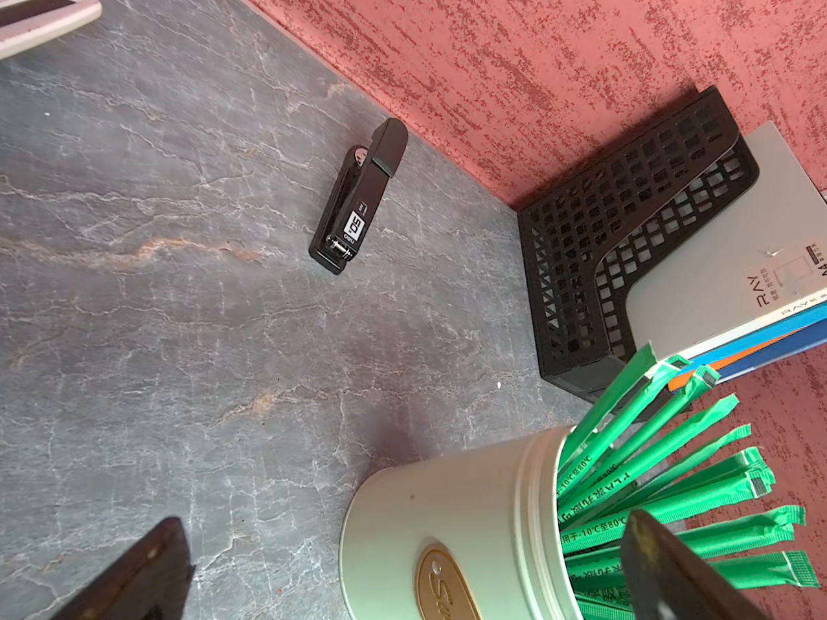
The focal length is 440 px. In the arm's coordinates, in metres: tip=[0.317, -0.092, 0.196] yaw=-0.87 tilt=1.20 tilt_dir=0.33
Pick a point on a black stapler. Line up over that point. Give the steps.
Black stapler: at (368, 171)
Spot straight below the gripper: (140, 571)
Offset right in the image ~ 0.080 m
Offset up in the image ~ 0.274 m
Image right, in the arm's axes = (cos(yaw), sin(yaw)) = (cos(-0.87), sin(-0.87)) = (0.645, -0.764)
Image up, in the arm's axes = (-sin(yaw), cos(yaw)) = (0.764, 0.645)
Move = offset right * image right + offset up * image up = 0.080 * (0.645, -0.764) + 0.274 * (0.764, 0.645) = (0.261, 0.116) m
Target = tip + move = (0.317, -0.092) + (0.261, 0.116) = (0.578, 0.024) m
Length of the move = sqrt(0.261**2 + 0.116**2) = 0.286 m
Lined up to begin with (within 0.02 m)? 0.286 >= 0.02, so no
